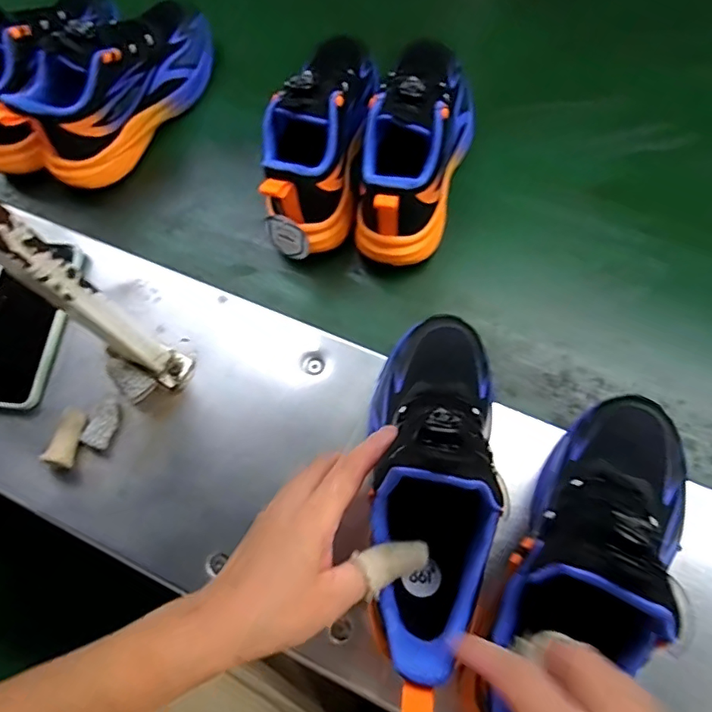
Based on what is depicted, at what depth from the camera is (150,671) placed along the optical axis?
25.7 cm

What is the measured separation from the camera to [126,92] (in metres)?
0.544

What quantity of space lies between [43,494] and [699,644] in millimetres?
515

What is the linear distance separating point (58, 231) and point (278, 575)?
44.5 cm

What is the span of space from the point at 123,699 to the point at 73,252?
408 millimetres

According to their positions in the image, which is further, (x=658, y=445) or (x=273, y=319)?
(x=273, y=319)

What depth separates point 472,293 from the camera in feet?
1.645

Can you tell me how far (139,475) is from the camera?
0.446 meters

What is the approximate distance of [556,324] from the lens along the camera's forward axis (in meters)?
0.486

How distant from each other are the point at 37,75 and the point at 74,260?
19.6 centimetres

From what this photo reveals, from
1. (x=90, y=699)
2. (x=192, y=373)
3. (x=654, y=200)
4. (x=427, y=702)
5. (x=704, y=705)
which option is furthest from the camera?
(x=654, y=200)

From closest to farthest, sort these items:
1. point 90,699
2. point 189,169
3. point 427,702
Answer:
point 90,699 < point 427,702 < point 189,169

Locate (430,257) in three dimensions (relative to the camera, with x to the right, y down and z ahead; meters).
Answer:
(0.072, -0.094, 0.520)

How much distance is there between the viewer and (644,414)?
37.7cm

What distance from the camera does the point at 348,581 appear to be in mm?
293

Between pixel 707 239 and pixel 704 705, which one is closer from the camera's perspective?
pixel 704 705

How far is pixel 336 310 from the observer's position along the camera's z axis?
51.9 cm

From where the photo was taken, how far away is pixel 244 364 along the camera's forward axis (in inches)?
18.88

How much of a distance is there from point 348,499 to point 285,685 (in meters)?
0.229

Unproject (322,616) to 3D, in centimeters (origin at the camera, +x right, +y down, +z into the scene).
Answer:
(-1.8, 13.6, 28.3)

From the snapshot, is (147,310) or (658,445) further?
(147,310)

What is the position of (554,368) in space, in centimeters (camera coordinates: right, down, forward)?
(17.3, 1.1, 47.1)

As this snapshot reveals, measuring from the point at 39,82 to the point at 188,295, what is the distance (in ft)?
0.853
